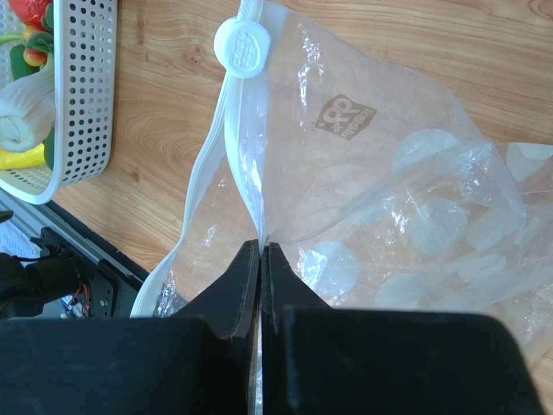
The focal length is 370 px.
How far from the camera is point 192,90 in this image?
0.38 meters

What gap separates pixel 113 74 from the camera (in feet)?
1.42

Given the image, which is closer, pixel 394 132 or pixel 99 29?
pixel 394 132

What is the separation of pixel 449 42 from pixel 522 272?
164mm

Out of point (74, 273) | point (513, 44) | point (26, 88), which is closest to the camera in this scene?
point (513, 44)

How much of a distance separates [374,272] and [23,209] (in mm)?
632

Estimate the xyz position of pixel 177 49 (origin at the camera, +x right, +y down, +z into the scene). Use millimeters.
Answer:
(-105, -166, 385)

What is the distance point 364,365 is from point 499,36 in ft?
0.91

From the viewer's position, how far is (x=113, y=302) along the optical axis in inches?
20.54

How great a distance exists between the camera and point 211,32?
1.176 feet

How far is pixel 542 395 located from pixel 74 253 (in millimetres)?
573

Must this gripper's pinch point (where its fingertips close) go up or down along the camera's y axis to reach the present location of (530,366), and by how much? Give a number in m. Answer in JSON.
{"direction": "down", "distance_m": 0.095}

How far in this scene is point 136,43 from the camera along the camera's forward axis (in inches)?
16.32

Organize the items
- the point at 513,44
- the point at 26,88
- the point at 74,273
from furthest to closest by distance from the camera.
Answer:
the point at 74,273 → the point at 26,88 → the point at 513,44

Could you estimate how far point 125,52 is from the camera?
42.8 cm

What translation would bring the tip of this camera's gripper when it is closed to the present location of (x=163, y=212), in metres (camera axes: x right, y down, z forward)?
(-0.129, -0.011, 0.292)

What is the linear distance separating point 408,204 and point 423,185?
0.056 feet

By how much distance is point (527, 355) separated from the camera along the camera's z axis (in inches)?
10.46

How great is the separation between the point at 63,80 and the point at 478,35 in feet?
1.22

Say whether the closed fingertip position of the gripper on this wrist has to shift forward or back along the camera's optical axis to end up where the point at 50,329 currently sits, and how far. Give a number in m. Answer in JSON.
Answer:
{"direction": "back", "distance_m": 0.116}

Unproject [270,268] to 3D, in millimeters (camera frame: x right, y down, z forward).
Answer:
(-2, 18, 110)

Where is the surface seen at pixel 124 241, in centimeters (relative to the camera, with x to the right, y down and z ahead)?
(-20.7, 4.6, 49.4)

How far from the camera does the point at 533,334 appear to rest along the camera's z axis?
0.26 m

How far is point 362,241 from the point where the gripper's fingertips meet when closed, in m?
0.14

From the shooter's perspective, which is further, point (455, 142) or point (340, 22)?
point (340, 22)

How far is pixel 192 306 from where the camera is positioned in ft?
0.28
